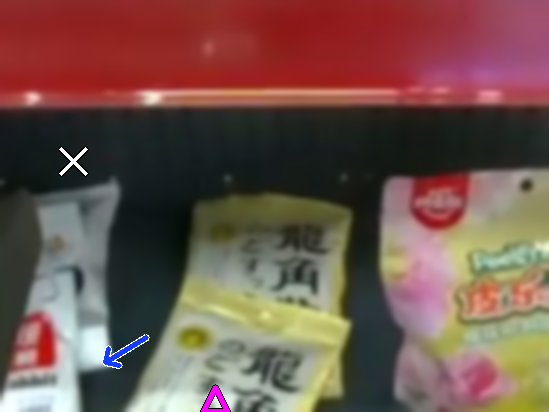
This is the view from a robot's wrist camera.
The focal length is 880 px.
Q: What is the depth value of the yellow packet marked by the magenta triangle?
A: about 0.611 m
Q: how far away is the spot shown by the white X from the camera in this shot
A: about 0.745 m
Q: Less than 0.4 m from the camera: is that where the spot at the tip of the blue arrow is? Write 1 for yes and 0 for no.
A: 0
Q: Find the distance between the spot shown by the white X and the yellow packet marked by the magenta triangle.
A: about 0.252 m
